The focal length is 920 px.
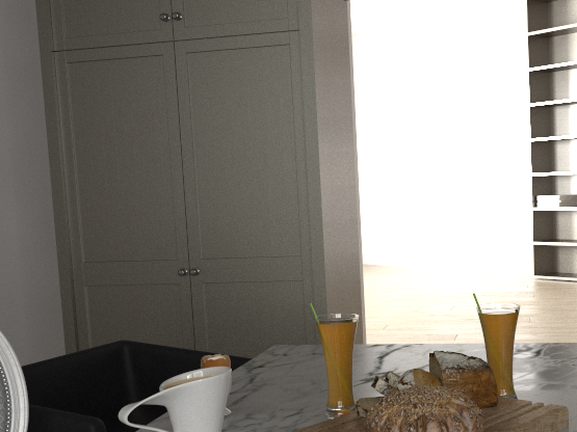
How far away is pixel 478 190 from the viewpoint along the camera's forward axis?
28.9 ft

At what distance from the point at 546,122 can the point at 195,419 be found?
23.5ft

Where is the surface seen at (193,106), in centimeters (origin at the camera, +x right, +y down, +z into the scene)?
(-34, -40, 343)

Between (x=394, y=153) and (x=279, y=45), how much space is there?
6523 mm

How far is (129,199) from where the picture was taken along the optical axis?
11.5ft

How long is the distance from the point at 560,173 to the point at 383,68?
9.10 feet

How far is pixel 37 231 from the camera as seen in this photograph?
4209mm

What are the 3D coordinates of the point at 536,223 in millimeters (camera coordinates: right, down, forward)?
(2170, 65, 7951)

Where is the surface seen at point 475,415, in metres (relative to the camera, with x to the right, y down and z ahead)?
(0.24, 0.25, 1.15)

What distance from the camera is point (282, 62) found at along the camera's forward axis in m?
3.32

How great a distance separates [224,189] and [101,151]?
1.65ft

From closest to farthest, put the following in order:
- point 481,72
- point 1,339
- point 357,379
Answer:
point 1,339 < point 357,379 < point 481,72

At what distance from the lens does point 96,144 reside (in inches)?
140

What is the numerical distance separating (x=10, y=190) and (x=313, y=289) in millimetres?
1653

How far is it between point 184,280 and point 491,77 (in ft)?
19.1

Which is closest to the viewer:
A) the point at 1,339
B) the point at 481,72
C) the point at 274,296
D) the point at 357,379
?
the point at 1,339

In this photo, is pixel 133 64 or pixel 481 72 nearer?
pixel 133 64

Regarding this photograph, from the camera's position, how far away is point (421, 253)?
9.49m

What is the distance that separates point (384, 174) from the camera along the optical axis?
9.88m

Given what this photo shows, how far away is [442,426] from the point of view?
44.6 inches

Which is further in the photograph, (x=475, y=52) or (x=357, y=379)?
(x=475, y=52)

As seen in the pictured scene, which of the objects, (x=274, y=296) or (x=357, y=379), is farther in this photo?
(x=274, y=296)

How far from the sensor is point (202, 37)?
134 inches
